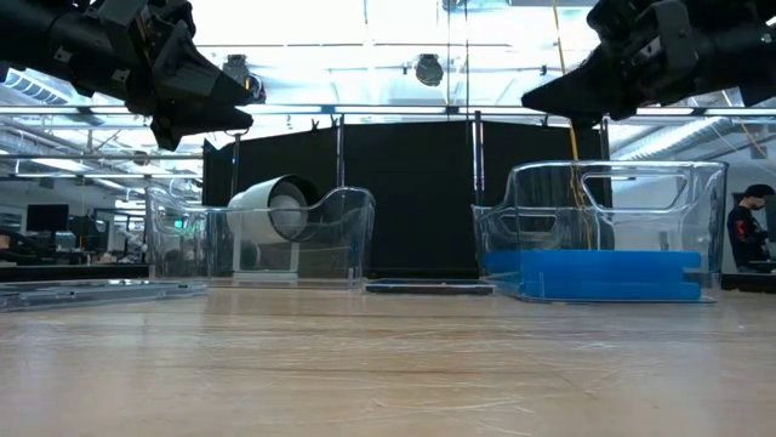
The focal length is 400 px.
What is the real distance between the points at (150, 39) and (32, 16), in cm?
9.8
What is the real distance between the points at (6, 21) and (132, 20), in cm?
12.7
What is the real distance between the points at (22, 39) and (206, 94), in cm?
13.9
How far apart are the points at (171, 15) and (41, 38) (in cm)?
9.8
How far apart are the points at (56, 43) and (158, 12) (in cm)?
7.9
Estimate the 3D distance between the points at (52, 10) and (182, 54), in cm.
10.1
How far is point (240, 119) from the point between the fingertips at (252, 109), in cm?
2.1
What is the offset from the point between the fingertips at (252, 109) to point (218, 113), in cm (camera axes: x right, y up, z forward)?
-3.6, 0.0, 1.1
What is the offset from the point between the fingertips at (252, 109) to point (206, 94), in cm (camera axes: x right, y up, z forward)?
-2.4, 0.2, -4.0
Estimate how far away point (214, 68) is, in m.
0.329
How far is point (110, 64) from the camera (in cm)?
31.5
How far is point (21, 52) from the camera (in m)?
0.310
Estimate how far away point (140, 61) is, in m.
0.310
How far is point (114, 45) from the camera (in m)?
0.265
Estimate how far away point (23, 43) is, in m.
0.305
